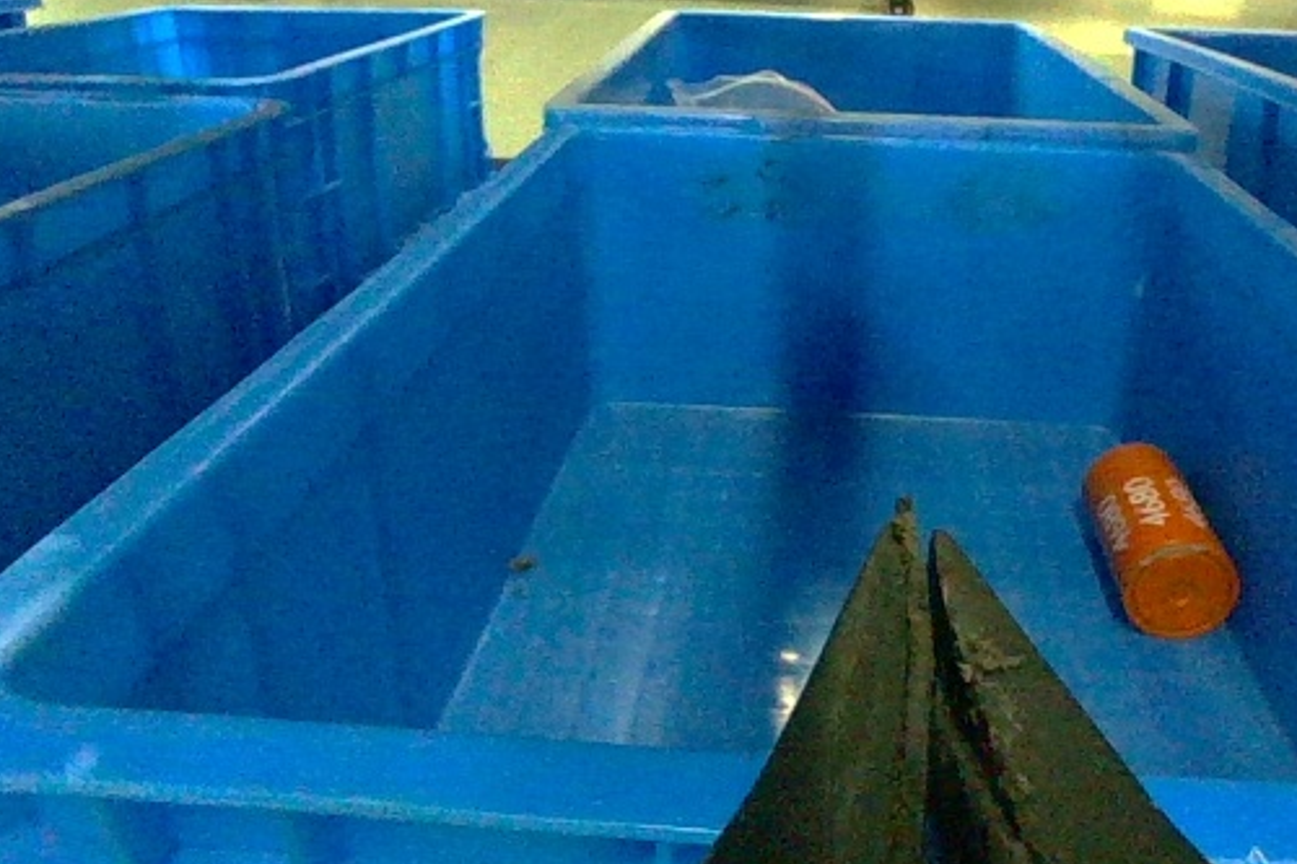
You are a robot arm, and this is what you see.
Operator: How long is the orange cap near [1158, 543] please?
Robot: 8.8 cm
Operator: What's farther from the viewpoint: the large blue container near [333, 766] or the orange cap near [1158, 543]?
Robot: The orange cap
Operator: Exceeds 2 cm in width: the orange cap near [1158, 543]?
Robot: Yes
